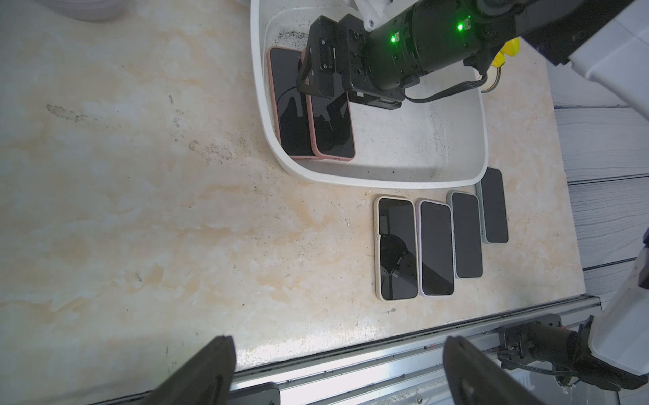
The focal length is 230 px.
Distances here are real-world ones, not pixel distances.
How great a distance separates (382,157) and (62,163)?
379 mm

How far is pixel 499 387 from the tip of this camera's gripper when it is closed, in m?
0.057

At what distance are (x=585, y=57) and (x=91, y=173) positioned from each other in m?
0.425

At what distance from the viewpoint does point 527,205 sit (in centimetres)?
51.3

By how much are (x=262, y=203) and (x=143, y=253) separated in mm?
131

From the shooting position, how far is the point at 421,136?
1.341 ft

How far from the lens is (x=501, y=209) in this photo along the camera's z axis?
46.2cm

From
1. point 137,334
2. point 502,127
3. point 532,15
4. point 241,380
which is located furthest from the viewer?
point 502,127

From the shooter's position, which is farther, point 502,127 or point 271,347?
point 502,127

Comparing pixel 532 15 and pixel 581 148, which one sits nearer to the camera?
pixel 532 15

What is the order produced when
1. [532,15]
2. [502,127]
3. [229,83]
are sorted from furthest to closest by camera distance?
[502,127] → [229,83] → [532,15]

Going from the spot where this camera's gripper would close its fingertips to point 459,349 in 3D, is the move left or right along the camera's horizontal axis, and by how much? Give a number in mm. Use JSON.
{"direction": "right", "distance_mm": 46}

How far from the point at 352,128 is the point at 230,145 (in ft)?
0.551

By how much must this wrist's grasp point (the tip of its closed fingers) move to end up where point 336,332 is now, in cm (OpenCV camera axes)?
(0.9, 10.3, 21.0)

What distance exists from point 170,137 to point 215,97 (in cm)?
7.2

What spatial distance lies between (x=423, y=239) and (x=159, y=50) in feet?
1.413

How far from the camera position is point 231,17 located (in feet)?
0.998

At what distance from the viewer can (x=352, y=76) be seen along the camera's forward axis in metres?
0.227

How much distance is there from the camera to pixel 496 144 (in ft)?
1.627

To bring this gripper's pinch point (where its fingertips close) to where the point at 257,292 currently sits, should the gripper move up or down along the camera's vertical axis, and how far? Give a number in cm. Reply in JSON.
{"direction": "down", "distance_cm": 4.2}

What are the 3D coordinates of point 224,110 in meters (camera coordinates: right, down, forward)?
(-0.133, -0.118, 0.286)

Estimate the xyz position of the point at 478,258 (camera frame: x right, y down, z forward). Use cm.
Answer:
(27.3, 8.2, 41.8)

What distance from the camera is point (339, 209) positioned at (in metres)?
0.331

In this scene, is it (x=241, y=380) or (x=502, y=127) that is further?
(x=502, y=127)

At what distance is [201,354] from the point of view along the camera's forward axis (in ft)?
0.255

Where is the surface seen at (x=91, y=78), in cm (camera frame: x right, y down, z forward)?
(-25.0, -13.0, 23.7)

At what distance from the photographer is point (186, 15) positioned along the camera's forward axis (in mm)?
283
